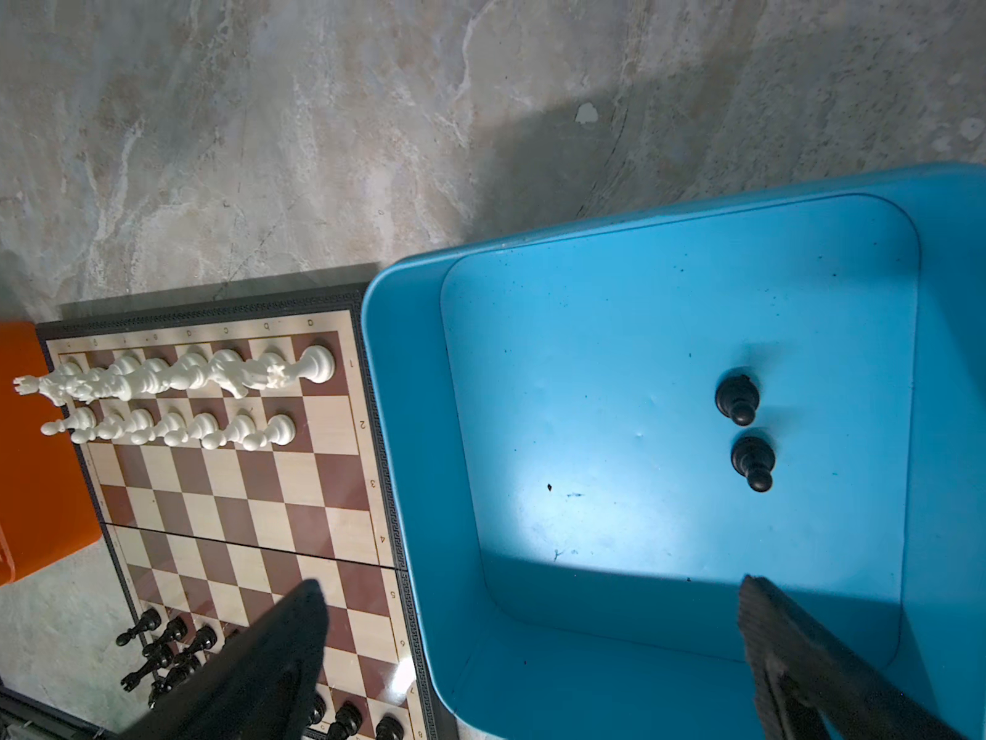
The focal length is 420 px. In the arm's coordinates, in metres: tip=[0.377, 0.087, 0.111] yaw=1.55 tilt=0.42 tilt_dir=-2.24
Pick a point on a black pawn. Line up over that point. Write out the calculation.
Black pawn: at (753, 458)
Spot straight below the gripper: (601, 434)
Gap right in the picture ≈ 0.060 m
Gap up in the picture ≈ 0.002 m
Picture right, in the arm's axes = (cos(yaw), sin(yaw)) = (cos(1.55), sin(1.55)) = (0.021, 1.000)
Picture up, in the arm's axes = (-sin(yaw), cos(yaw)) = (-1.000, 0.021)
Move = gap right × picture right + gap up × picture up = 0.060 × (0.021, 1.000) + 0.002 × (-1.000, 0.021) = (-0.001, 0.060) m
Target = tip + move = (0.377, 0.087) + (-0.001, 0.060) = (0.376, 0.147) m
Length of the move = √((-0.001)² + 0.060²) = 0.060 m
Lined up before moving (within 0.02 m)? 0.060 ≥ 0.02, so no
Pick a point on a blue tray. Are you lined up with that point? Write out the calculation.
Blue tray: at (556, 345)
Spot straight below the gripper: (601, 434)
Gap right in the picture ≈ -0.020 m
Gap up in the picture ≈ 0.038 m
Picture right, in the arm's axes = (cos(yaw), sin(yaw)) = (cos(1.55), sin(1.55)) = (0.021, 1.000)
Picture up, in the arm's axes = (-sin(yaw), cos(yaw)) = (-1.000, 0.021)
Move = gap right × picture right + gap up × picture up = -0.020 × (0.021, 1.000) + 0.038 × (-1.000, 0.021) = (-0.038, -0.019) m
Target = tip + move = (0.377, 0.087) + (-0.038, -0.019) = (0.339, 0.068) m
Length of the move = √((-0.038)² + (-0.019)²) = 0.042 m
Lined up (within 0.02 m)? 0.042 ≥ 0.02, so no
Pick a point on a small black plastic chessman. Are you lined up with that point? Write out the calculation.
Small black plastic chessman: at (150, 620)
Spot straight below the gripper: (601, 434)
Gap right in the picture ≈ -0.342 m
Gap up in the picture ≈ -0.181 m
Picture right, in the arm's axes = (cos(yaw), sin(yaw)) = (cos(1.55), sin(1.55)) = (0.021, 1.000)
Picture up, in the arm's axes = (-sin(yaw), cos(yaw)) = (-1.000, 0.021)
Move = gap right × picture right + gap up × picture up = -0.342 × (0.021, 1.000) + (-0.181) × (-1.000, 0.021) = (0.174, -0.346) m
Target = tip + move = (0.377, 0.087) + (0.174, -0.346) = (0.551, -0.259) m
Length of the move = √(0.174² + (-0.346)²) = 0.387 m
Lined up (within 0.02 m)? 0.387 ≥ 0.02, so no
